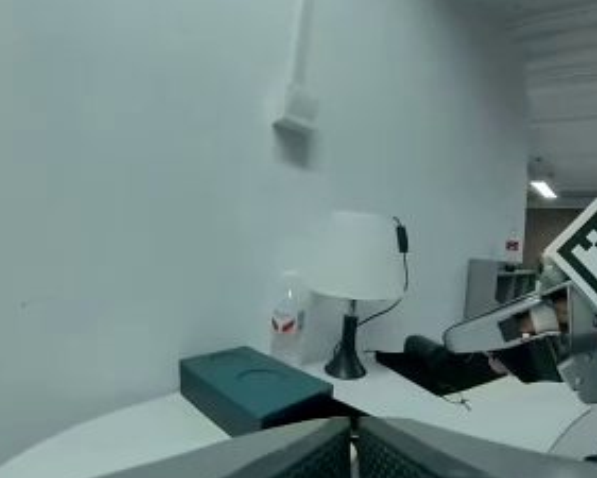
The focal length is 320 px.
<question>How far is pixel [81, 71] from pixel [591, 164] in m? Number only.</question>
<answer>4.973</answer>
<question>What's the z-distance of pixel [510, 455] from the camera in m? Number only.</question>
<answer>0.063</answer>
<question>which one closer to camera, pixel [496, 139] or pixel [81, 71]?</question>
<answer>pixel [81, 71]</answer>
